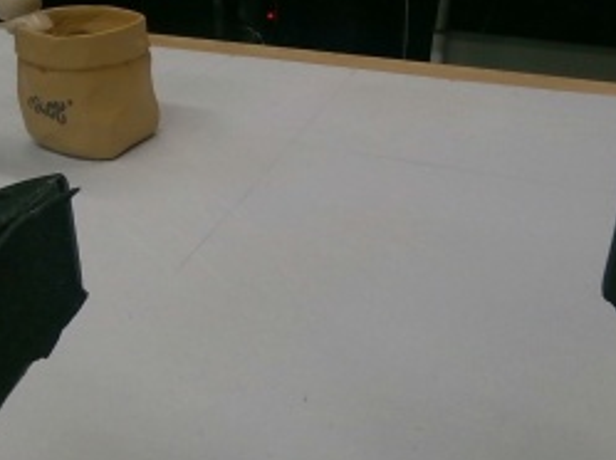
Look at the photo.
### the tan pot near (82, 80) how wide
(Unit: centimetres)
About 7.8 centimetres across.

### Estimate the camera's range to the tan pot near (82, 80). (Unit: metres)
0.299 metres from the camera.

